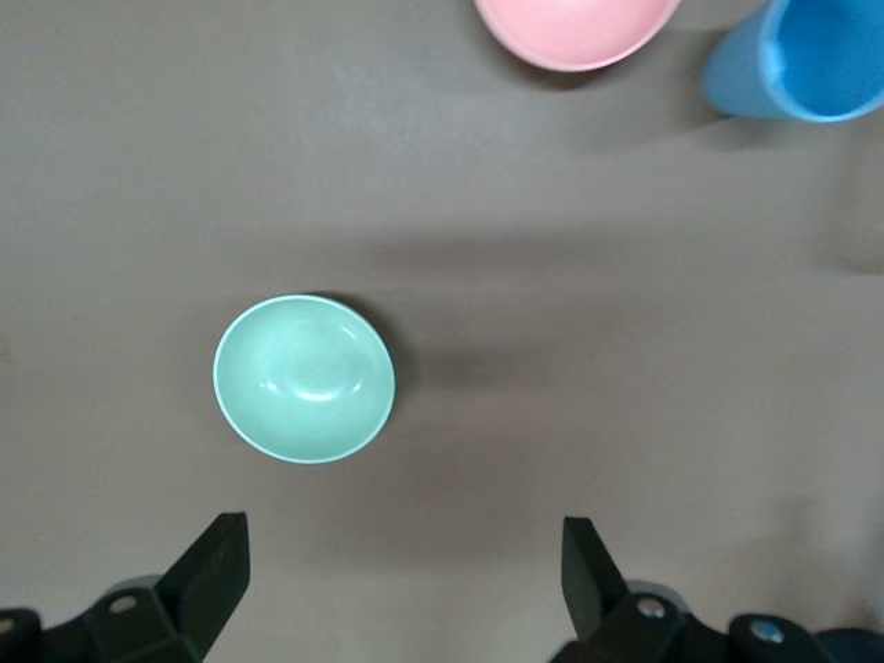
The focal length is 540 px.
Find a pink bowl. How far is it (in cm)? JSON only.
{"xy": [562, 35], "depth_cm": 36.6}
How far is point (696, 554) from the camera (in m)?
0.505
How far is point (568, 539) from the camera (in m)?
0.139
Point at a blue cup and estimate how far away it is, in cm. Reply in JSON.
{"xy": [805, 58], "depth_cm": 35.6}
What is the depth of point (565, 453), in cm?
47.4
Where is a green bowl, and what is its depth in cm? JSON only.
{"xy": [305, 380], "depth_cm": 45.3}
